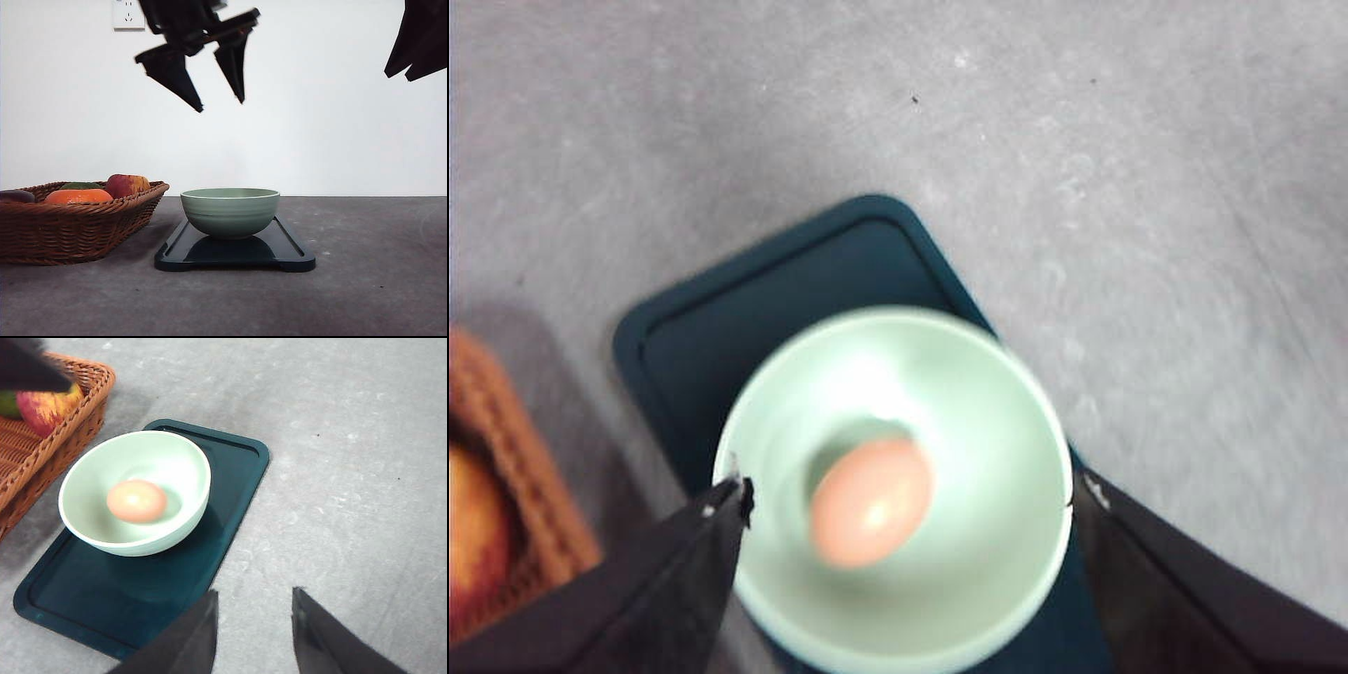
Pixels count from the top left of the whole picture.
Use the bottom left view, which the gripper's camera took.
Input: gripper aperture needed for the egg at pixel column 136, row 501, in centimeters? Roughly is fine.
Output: 5 cm or so.
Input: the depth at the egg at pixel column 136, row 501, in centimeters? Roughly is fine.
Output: 33 cm from the camera.
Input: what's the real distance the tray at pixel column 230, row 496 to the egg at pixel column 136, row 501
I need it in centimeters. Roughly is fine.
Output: About 10 cm, straight-line.
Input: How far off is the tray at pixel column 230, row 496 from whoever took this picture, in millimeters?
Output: It's roughly 385 mm from the lens.
